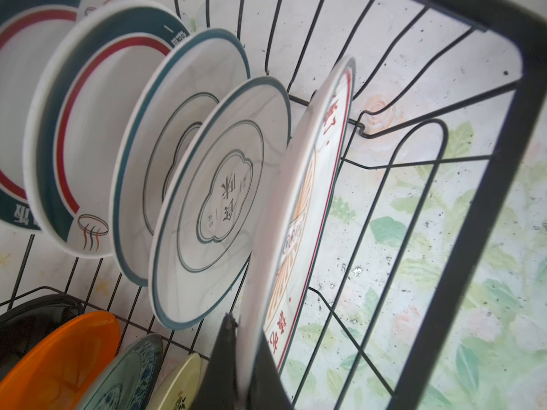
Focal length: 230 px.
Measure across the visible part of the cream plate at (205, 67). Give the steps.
Real span ≈ 13.4 cm
Opposite edges: (114, 250), (222, 29)
Span in the image = √((222 − 114)² + (250 − 29)²) = 246 px
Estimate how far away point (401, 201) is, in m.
0.26
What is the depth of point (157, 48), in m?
0.16
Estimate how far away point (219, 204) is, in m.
0.17
